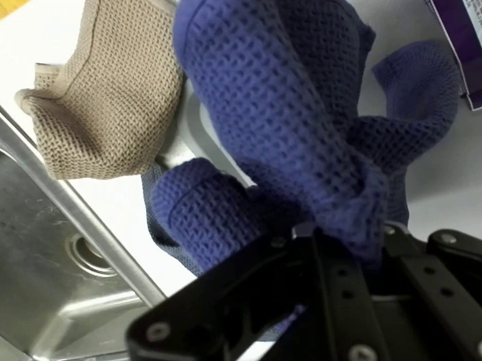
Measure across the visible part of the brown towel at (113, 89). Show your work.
Physical size ≈ 14.4 cm
Opposite edges: (27, 89), (180, 89)
Size in the image = 180 − 27 = 153 px
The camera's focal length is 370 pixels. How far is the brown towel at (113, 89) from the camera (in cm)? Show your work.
Distance = focal length × physical size / size in the image = 370 × 14.4 / 153 = 34.8 cm
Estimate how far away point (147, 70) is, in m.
0.326
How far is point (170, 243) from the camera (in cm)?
44.1
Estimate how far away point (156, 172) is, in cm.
41.2
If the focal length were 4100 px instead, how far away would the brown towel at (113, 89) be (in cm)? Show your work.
Distance = focal length × physical size / size in the image = 4100 × 14.4 / 153 = 385.9 cm
